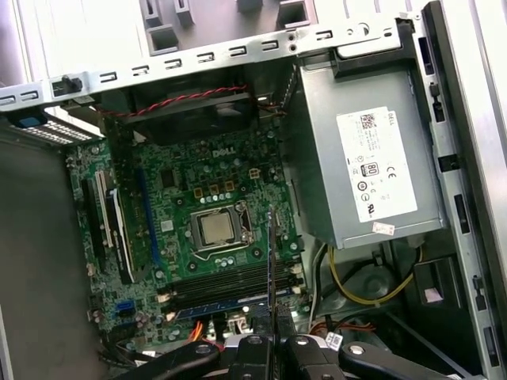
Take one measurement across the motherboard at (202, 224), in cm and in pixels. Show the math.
Real size ≈ 24.2 cm
Edges: (83, 242), (292, 212)
Size in pixels = √((292 - 83)² + (242 - 212)²) = 211 px
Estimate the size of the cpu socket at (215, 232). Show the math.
Real size ≈ 6.5 cm
Edges: (193, 238), (249, 224)
Size in pixels = √((249 - 193)² + (238 - 224)²) = 58 px
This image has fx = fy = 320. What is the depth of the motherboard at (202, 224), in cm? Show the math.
Distance = focal length × real size / size in pixels = 320 × 24.2 / 211 = 36.7 cm
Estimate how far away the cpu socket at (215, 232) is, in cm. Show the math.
Distance = focal length × real size / size in pixels = 320 × 6.5 / 58 = 35.9 cm
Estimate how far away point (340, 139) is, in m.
0.223
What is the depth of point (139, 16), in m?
0.385
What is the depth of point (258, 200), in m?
0.362
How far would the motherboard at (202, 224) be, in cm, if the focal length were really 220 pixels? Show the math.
Distance = focal length × real size / size in pixels = 220 × 24.2 / 211 = 25.2 cm
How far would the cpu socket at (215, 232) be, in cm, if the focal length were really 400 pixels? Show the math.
Distance = focal length × real size / size in pixels = 400 × 6.5 / 58 = 44.8 cm
